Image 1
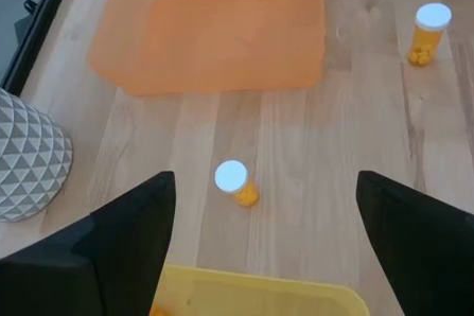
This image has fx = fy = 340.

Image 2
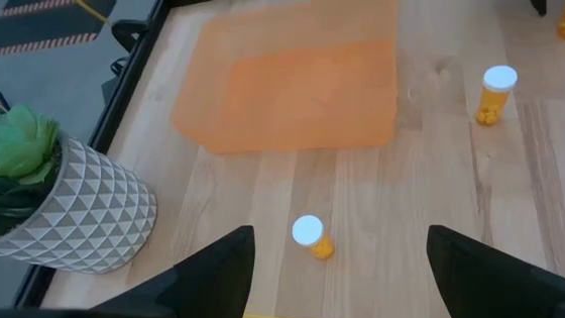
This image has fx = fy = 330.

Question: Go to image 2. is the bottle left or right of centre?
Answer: right

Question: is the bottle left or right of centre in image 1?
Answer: right

